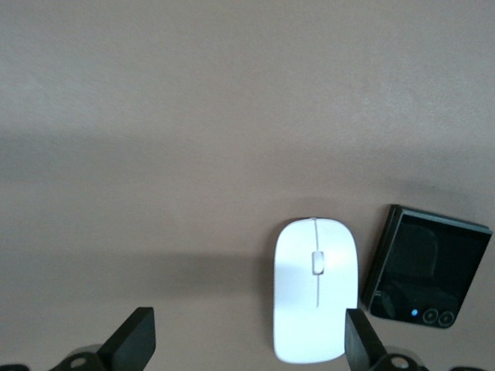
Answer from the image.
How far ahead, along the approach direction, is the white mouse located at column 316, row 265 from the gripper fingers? around 5 centimetres
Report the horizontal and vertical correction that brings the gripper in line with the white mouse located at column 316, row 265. right 4 centimetres, then up 2 centimetres
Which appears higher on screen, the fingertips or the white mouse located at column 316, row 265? the white mouse located at column 316, row 265
